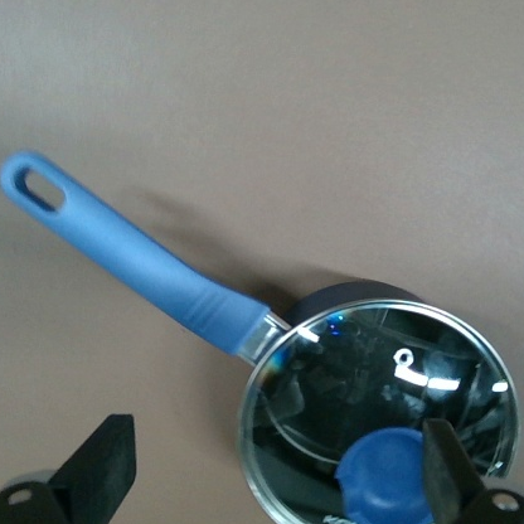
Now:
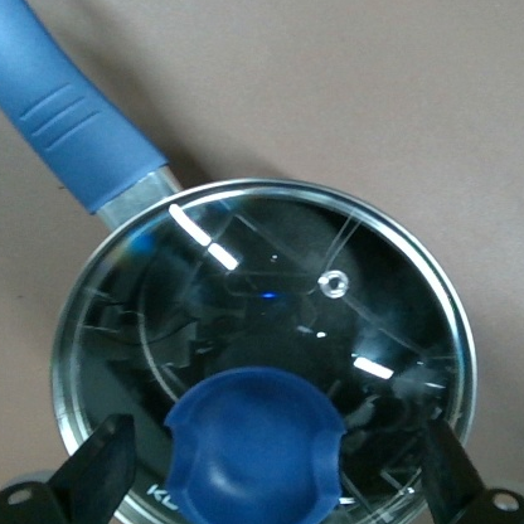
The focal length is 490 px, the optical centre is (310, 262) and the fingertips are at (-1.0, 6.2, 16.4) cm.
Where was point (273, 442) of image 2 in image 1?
[401, 470]
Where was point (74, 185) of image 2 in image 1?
[219, 343]
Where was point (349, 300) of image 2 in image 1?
[417, 364]
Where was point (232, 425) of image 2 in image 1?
[374, 466]
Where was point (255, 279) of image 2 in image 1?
[353, 371]
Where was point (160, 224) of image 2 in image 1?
[282, 353]
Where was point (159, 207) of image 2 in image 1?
[280, 344]
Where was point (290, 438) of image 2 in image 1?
[409, 465]
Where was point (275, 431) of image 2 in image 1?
[400, 463]
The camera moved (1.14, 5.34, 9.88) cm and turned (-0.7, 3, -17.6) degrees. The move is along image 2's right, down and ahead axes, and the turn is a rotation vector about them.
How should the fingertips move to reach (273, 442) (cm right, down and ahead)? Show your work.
Match in image 1: (401, 470)
Lens distortion: small
With the camera's turn undone = (401, 470) rotated by (0.7, -3, 17.6) degrees = (309, 476)
Parallax in x = 309 - 273 = 36 px
Pixels from centre = 309 - 310 = -1 px
Depth = (focal length * move right - pixels from centre * move ahead) / parallax = (490 * 1.14 - (-1) * 9.88) / 36 = (558.6 - (-9.88)) / 36 = 568.48 / 36 = 15.8 cm
Right of the camera = (x - centre x) * depth / focal length = (273 - 310) * 15.8 / 490 = -1.2 cm
Down from the camera = (y - centre y) * depth / focal length = (442 - 262) * 15.8 / 490 = 5.8 cm
Offset = (right, down, depth) - fingertips = (-1.2, 5.8, 15.8) - (-1.0, 6.2, 16.4) = (-0.2, -0.4, -0.6) cm
Between the fingers? yes
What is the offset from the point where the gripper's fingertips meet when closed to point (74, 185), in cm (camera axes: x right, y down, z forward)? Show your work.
Match in image 1: (219, 343)
Lens distortion: small
With the camera's turn undone = (219, 343) rotated by (0.7, -3, 17.6) degrees = (173, 302)
Parallax in y = 302 - 185 = 117 px
Pixels from centre = 302 - 262 = 40 px
Depth = (focal length * move down - pixels from centre * move ahead) / parallax = (490 * 5.34 - 40 * 9.88) / 117 = (2616.6 - 395.2) / 117 = 2221.4 / 117 = 19.0 cm
Right of the camera = (x - centre x) * depth / focal length = (74 - 310) * 19.0 / 490 = -9.2 cm
Down from the camera = (y - centre y) * depth / focal length = (185 - 262) * 19.0 / 490 = -3.0 cm
Offset = (right, down, depth) - fingertips = (-9.2, -3.0, 19.0) - (-1.0, 6.2, 16.4) = (-8.2, -9.2, 2.6) cm
Between the fingers? no
